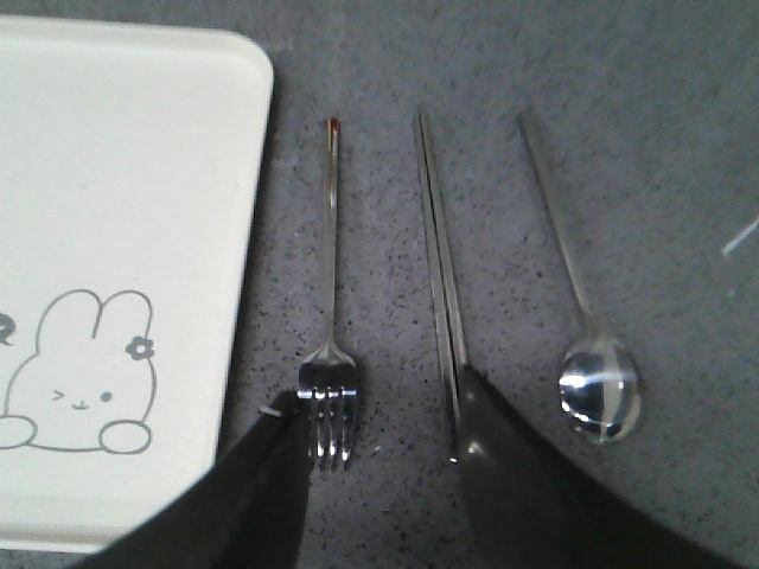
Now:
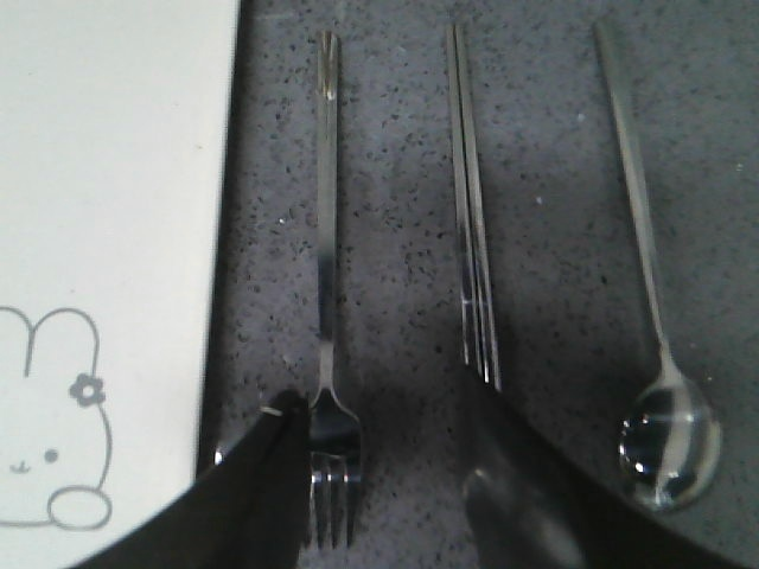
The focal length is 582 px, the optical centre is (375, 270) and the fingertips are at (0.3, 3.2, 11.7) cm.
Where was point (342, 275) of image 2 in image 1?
[341, 270]
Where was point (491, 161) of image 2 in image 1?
[450, 196]
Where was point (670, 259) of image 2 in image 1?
[588, 260]
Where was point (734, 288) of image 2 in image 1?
[640, 280]
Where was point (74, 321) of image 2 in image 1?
[134, 299]
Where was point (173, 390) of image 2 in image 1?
[208, 348]
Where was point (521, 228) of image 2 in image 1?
[474, 239]
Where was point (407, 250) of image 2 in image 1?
[389, 254]
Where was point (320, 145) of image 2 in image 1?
[325, 185]
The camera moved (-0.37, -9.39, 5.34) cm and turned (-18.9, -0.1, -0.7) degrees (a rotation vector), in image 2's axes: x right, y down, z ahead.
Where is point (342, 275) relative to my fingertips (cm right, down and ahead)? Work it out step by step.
Match in image 1: (341, 270)
Lens distortion: small
Without the rotation = (341, 270) rotated by (18.9, 0.1, 0.7) degrees = (341, 70)
Disparity in y = 70 - 275 = -205 px
Pixels from centre = 70 - 270 = -200 px
Depth = (focal length × move down - pixels from centre × move ahead) / disparity = (582 × (-9.39) - (-200) × 5.34) / (-205) = (-5464.98 - (-1068)) / (-205) = -4396.98 / (-205) = 21.4 cm
Right of the camera = (x - centre x) × depth / focal length = (342 - 375) × 21.4 / 582 = -1.2 cm
Down from the camera = (y - centre y) × depth / focal length = (275 - 270) × 21.4 / 582 = 0.2 cm
From the fingertips = (right, down, depth) - fingertips = (-1.2, 0.2, 21.4) - (0.3, 3.2, 11.7) = (-1.5, -3.0, 9.7) cm
Between the fingers? no
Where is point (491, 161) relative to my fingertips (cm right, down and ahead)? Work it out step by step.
Match in image 1: (450, 196)
Lens distortion: small
Without the rotation = (450, 196) rotated by (18.9, 0.1, 0.7) degrees = (461, -15)
Disparity in y = -15 - 161 = -176 px
Pixels from centre = -15 - 270 = -285 px
Depth = (focal length × move down - pixels from centre × move ahead) / disparity = (582 × (-9.39) - (-285) × 5.34) / (-176) = (-5464.98 - (-1521.9)) / (-176) = -3943.08 / (-176) = 22.4 cm
Right of the camera = (x - centre x) × depth / focal length = (491 - 375) × 22.4 / 582 = 4.5 cm
Down from the camera = (y - centre y) × depth / focal length = (161 - 270) × 22.4 / 582 = -4.2 cm
From the fingertips = (right, down, depth) - fingertips = (4.5, -4.2, 22.4) - (0.3, 3.2, 11.7) = (4.2, -7.4, 10.7) cm
Between the fingers? no
